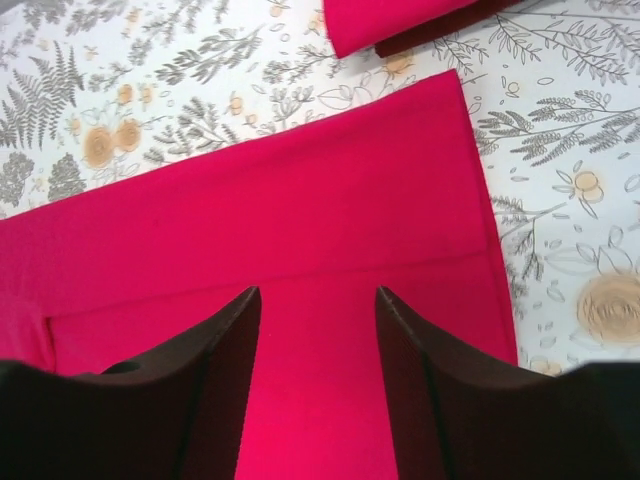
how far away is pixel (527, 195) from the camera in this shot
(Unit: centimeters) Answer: 22.6
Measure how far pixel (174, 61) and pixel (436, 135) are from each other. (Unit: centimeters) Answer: 23.4
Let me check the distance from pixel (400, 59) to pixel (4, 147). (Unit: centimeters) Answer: 44.5
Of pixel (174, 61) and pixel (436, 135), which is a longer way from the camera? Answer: pixel (174, 61)
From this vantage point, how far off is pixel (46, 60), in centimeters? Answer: 40.3
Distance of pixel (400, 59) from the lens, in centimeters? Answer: 25.5
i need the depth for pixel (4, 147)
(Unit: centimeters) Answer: 43.5
